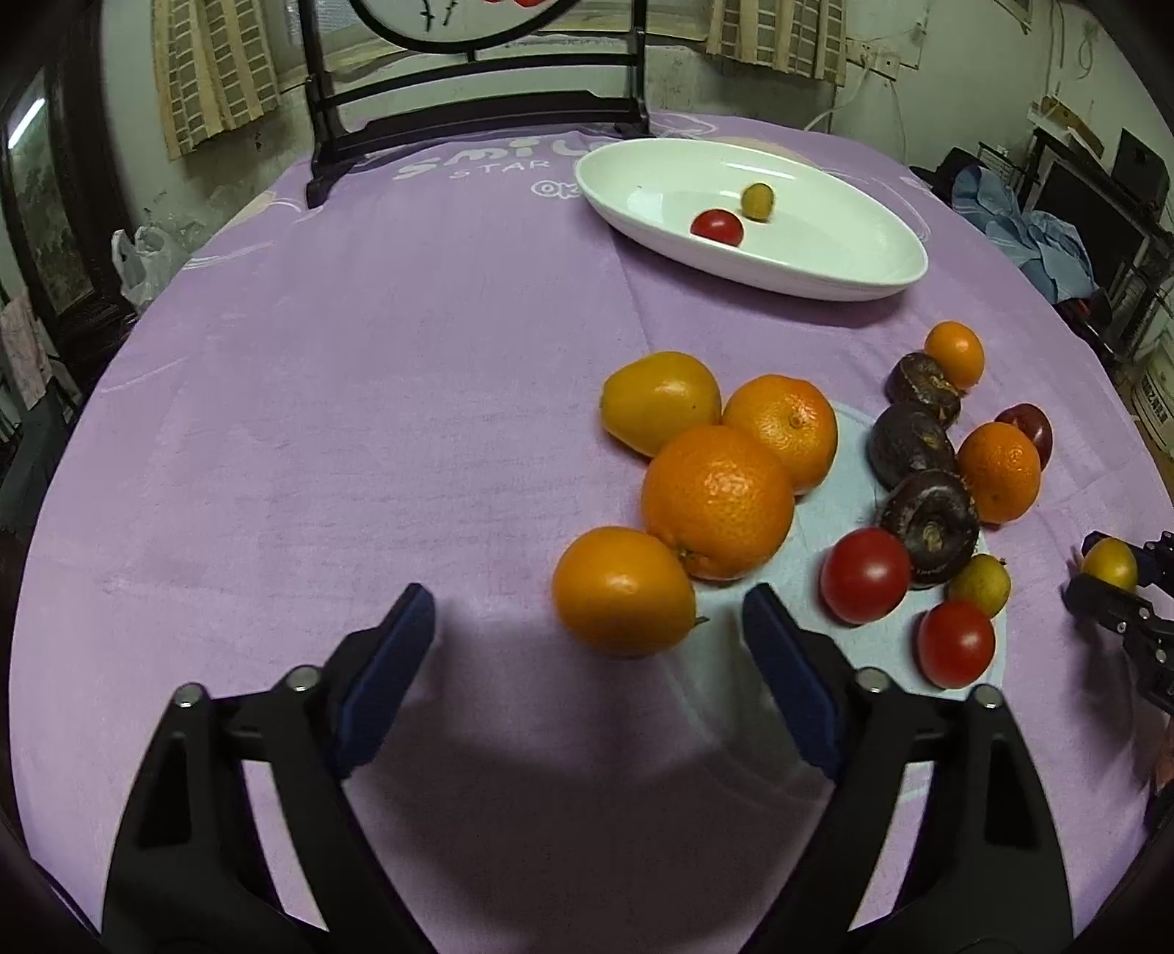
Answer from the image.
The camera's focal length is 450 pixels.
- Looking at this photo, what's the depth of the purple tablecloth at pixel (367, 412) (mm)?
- 172 mm
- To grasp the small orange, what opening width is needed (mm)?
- 37 mm
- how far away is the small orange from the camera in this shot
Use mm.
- 105 mm
